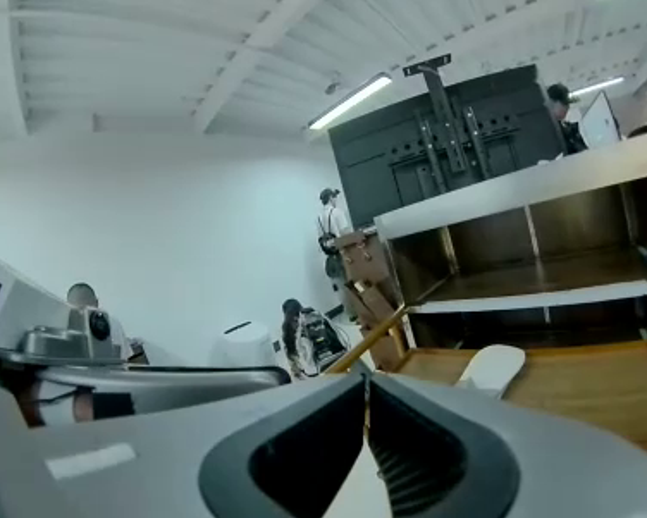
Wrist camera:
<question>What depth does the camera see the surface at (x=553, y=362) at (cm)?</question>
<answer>42.0</answer>
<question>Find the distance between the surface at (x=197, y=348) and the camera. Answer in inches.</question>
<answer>93.5</answer>
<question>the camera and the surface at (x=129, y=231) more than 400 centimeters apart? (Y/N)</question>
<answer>N</answer>
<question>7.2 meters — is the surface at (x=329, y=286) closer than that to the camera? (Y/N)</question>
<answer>Y</answer>
